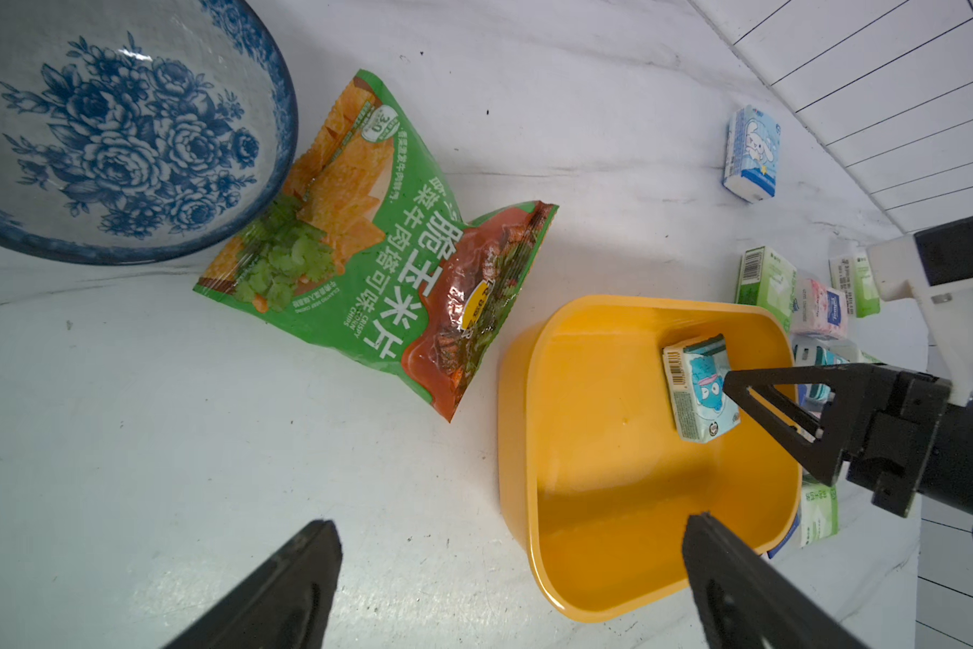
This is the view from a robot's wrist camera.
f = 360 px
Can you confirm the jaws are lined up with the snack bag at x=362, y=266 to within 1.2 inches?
no
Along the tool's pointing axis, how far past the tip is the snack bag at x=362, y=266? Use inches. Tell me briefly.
4 inches in the pointing direction.
